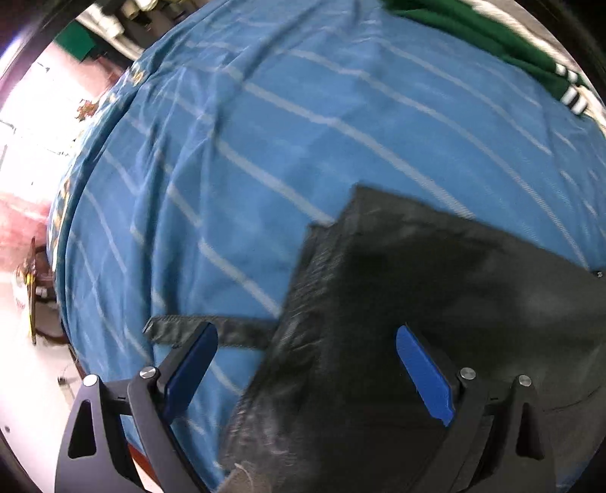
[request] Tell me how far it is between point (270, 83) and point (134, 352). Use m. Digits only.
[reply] 0.294
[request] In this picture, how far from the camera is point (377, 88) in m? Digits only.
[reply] 0.158
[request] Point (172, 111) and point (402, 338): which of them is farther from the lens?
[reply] point (172, 111)
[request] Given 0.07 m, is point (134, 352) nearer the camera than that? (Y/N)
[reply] N
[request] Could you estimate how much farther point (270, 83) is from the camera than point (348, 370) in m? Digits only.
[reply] 0.057
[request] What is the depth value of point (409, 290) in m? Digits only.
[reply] 0.128
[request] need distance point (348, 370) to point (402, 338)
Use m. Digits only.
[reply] 0.042
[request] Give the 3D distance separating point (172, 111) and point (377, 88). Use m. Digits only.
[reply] 0.236
